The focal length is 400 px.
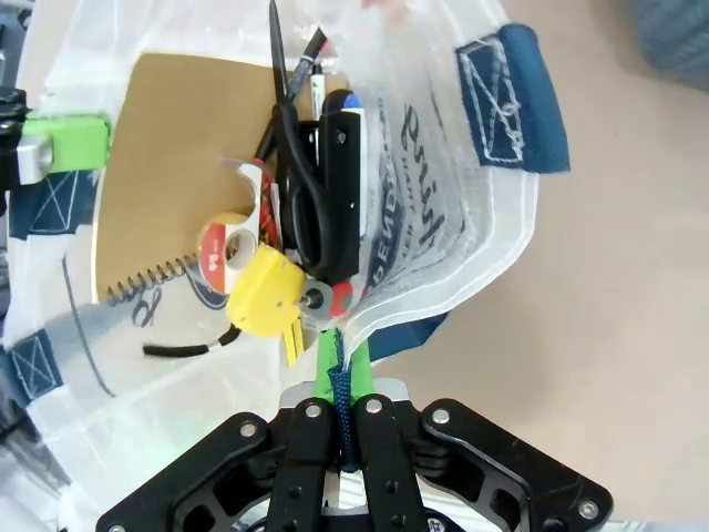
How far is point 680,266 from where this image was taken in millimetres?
282

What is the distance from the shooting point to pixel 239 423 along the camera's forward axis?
0.328ft

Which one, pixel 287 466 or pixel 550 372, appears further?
pixel 550 372

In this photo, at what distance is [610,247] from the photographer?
296 mm

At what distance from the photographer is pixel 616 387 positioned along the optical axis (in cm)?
31.7

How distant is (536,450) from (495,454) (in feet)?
0.04

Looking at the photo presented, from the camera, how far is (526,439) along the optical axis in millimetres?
346

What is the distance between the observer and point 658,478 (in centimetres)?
32.3

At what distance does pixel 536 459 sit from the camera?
3.19 inches

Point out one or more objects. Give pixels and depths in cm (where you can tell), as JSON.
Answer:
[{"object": "yellow tape dispenser", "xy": [267, 294]}, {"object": "navy strap", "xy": [343, 390], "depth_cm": 12.0}, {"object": "brown spiral notebook", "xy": [166, 155]}, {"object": "red-and-white tape roll", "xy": [226, 246]}]

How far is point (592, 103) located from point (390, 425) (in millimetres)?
320

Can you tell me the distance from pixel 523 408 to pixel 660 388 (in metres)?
0.15

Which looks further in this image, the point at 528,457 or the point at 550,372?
the point at 550,372

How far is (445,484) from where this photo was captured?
0.10 m

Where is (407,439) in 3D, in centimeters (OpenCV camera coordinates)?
(1.4, 4.4, 9.9)

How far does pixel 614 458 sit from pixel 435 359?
0.775 ft

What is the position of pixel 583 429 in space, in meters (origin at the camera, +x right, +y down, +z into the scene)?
(0.226, 0.154, 0.332)
